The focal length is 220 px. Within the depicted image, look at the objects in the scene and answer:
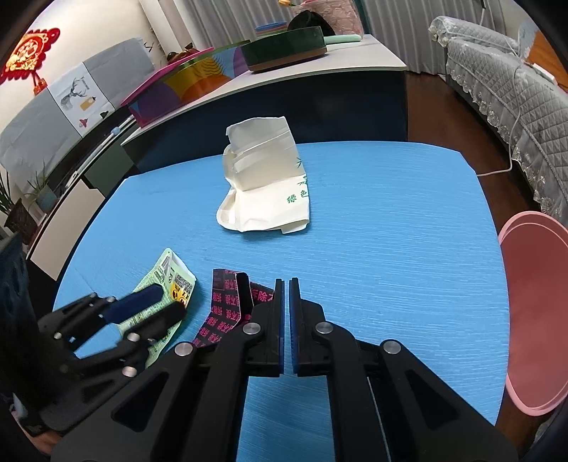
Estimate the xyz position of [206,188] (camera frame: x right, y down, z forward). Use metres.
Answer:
(-0.107, -0.062, 0.286)

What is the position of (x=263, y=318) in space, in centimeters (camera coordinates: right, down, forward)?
(-0.9, 3.6, 8.8)

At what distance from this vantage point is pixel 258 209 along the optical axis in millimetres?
221

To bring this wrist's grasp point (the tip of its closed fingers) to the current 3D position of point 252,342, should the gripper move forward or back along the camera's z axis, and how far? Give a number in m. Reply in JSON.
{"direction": "back", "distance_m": 0.057}

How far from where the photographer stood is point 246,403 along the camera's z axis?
0.378 feet

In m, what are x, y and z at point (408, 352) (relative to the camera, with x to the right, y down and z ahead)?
(0.045, 0.043, 0.061)

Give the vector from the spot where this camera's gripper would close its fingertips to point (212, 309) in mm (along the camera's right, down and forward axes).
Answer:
(-56, 22, 25)

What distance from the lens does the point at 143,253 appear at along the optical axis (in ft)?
0.814

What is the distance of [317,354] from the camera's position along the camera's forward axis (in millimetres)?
68

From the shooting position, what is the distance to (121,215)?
35.3 centimetres

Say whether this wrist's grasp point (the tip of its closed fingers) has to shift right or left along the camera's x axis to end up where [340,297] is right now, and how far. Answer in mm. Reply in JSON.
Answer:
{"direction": "right", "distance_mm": 39}

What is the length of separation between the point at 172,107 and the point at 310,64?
0.261m

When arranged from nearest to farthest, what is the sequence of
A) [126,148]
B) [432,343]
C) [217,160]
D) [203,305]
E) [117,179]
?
[432,343]
[203,305]
[217,160]
[126,148]
[117,179]

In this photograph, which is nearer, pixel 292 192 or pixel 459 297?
pixel 459 297

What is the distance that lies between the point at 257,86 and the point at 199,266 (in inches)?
8.79

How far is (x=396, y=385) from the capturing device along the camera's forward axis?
0.048m

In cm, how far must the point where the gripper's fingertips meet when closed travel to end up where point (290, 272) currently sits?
4.2

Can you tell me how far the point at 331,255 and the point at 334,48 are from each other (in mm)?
463

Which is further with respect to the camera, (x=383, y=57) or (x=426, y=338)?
(x=383, y=57)

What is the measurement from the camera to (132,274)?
9.14 inches

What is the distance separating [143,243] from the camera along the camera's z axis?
263 mm

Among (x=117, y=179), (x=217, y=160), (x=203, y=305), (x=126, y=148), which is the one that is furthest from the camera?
(x=117, y=179)

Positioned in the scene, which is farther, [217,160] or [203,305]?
[217,160]

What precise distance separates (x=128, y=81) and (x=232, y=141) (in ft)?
5.420

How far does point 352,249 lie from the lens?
16.6 cm

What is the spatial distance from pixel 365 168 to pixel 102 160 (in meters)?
1.419
